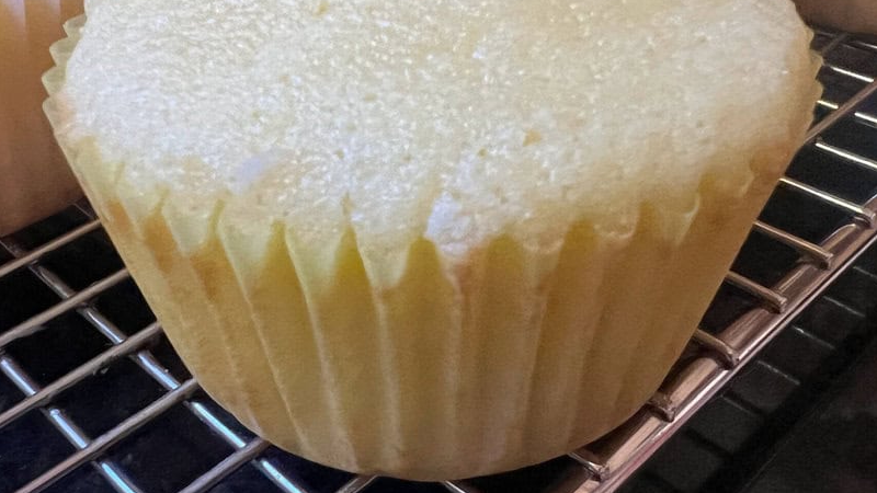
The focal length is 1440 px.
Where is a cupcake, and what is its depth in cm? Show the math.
Location: (436, 162)
Endpoints: (89, 188), (805, 126)
Span in the image = sqrt((805 - 89)^2 + (188 - 126)^2) = 719 px
Physical span: about 6.7 cm
Distance = focal length * physical span / span in the image = 1440 * 6.7 / 719 = 13.4 cm
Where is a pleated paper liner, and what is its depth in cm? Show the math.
Location: (420, 314)
Endpoints: (141, 288), (688, 336)
Span in the image = sqrt((688 - 141)^2 + (336 - 288)^2) = 549 px
Physical span: about 5.1 cm
Distance = focal length * physical span / span in the image = 1440 * 5.1 / 549 = 13.4 cm
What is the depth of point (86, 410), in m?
0.16
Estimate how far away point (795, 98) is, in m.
0.14
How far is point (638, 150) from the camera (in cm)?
12.7
